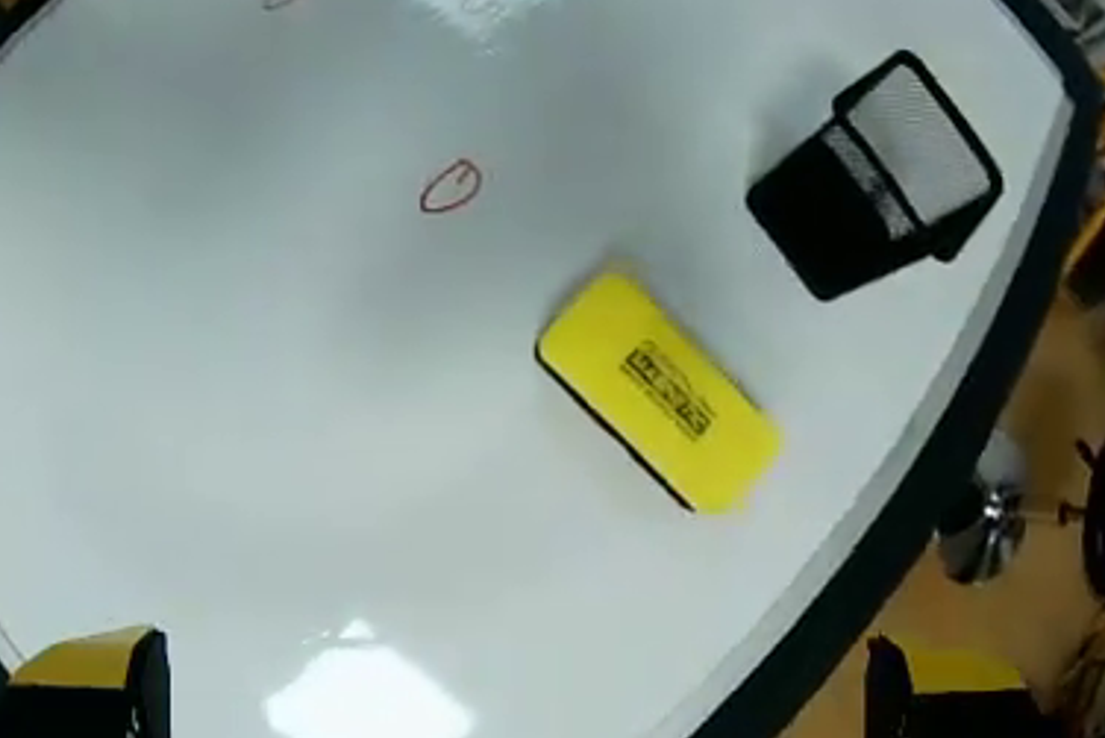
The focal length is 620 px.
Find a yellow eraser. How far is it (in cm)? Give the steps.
Pixel: (609, 348)
Endpoints: (569, 303), (752, 486)
Span in the image = sqrt((752 - 569)^2 + (486 - 303)^2) = 259 px
Physical span: about 11.2 cm
Distance from the camera = focal length * physical span / span in the image = 620 * 11.2 / 259 = 26.8 cm
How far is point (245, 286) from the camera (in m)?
0.27
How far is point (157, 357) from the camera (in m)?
0.26
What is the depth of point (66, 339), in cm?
25.5
